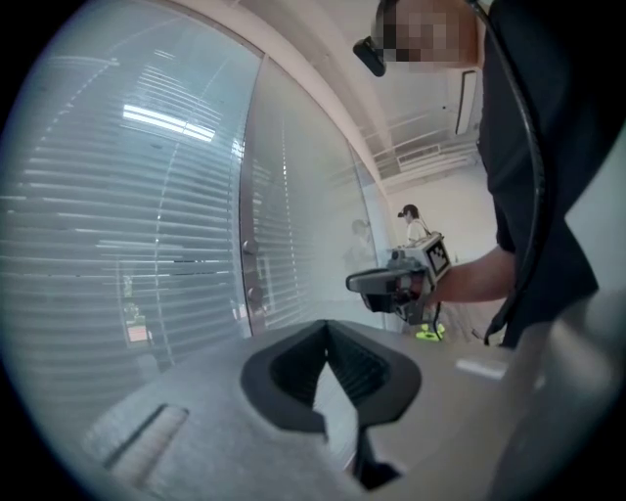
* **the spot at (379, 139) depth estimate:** 91.4 inches
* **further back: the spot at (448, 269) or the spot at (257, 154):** the spot at (257, 154)
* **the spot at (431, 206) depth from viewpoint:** 99.2 inches
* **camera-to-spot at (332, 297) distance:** 21.5 inches
